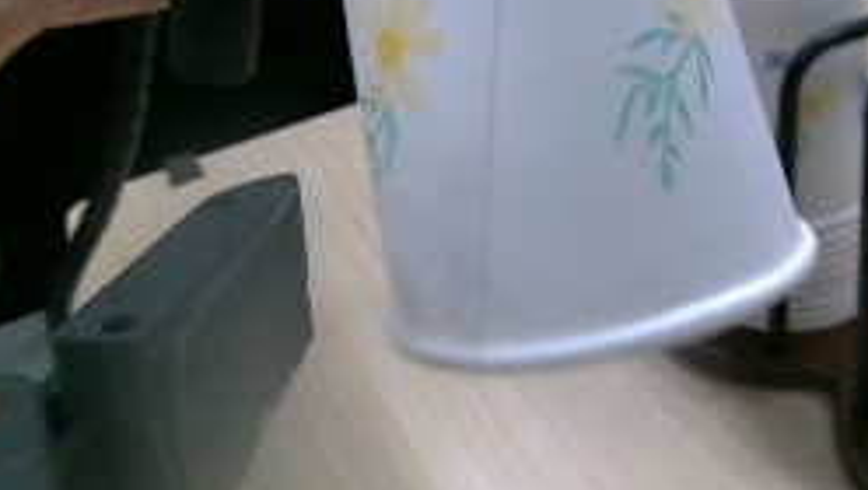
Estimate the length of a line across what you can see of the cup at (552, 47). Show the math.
Physical size ~ 5.6 cm
Opposite edges: (357, 75), (732, 23)
Size in pixels = sqrt((732 - 357)**2 + (75 - 23)**2) = 379 px
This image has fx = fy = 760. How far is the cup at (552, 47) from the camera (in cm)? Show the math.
Distance from the camera = focal length * physical size / size in pixels = 760 * 5.6 / 379 = 11.2 cm
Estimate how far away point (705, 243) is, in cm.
10.8
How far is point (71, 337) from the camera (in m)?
0.062
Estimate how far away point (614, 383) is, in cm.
28.4
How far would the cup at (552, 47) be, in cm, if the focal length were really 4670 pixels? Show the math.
Distance from the camera = focal length * physical size / size in pixels = 4670 * 5.6 / 379 = 69.0 cm
